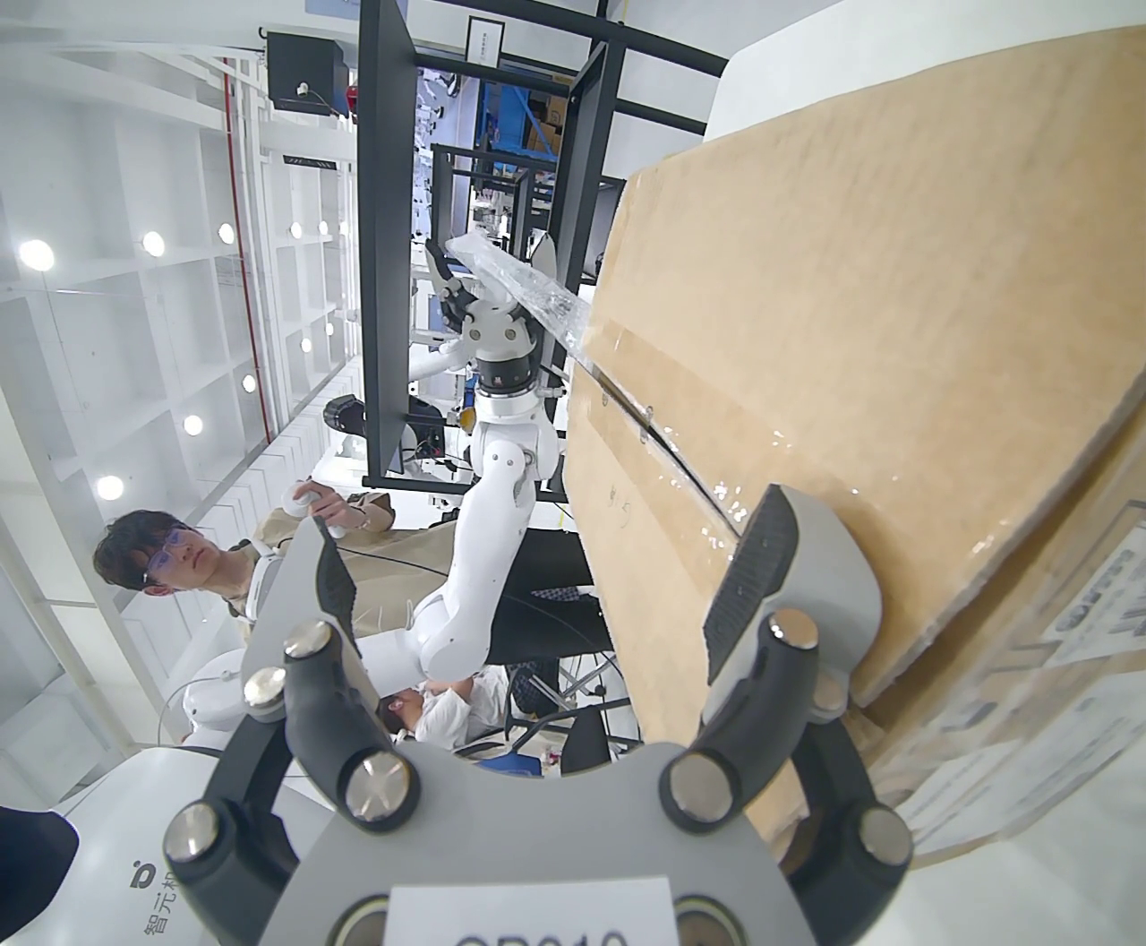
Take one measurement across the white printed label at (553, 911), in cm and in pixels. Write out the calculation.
Actual size ≈ 3.2 cm
Opposite edges: (388, 911), (673, 911)
Size in pixels = 673 - 388 = 285 px
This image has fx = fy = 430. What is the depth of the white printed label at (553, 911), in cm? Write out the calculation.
Depth = focal length × actual size / size in pixels = 430 × 3.2 / 285 = 4.8 cm
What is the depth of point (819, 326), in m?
0.105
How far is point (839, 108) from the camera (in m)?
0.103
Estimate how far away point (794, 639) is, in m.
0.069
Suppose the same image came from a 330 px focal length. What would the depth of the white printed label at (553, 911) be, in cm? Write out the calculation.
Depth = focal length × actual size / size in pixels = 330 × 3.2 / 285 = 3.7 cm
